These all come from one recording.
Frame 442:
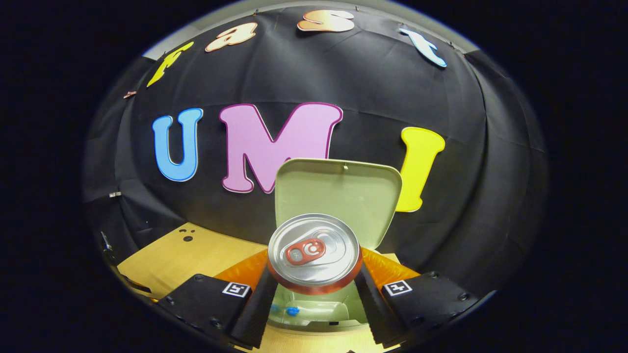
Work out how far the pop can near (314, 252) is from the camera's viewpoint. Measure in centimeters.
8.1 cm.

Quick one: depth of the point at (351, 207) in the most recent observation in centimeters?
22.9 cm.

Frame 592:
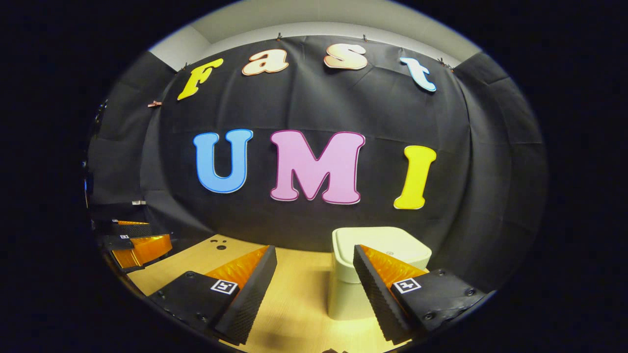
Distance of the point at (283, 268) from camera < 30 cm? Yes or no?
No.

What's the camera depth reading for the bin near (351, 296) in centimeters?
21.3 cm.

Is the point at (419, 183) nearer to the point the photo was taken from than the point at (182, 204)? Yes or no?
Yes.

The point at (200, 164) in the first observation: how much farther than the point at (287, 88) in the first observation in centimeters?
9.5 cm.

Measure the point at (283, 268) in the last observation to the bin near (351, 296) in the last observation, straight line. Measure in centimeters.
43.5 cm.

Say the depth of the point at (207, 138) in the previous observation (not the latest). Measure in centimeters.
40.1 cm.

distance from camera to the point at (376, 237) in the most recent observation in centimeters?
33.4 cm.

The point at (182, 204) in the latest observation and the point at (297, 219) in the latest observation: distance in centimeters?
69.8 cm.

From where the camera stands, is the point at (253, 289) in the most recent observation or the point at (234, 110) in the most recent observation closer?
The point at (253, 289) in the most recent observation.

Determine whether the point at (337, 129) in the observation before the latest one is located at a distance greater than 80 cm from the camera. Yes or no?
No.

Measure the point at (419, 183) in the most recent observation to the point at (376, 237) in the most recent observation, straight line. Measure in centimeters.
38.0 cm.

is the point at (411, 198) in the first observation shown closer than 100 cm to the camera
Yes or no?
Yes.

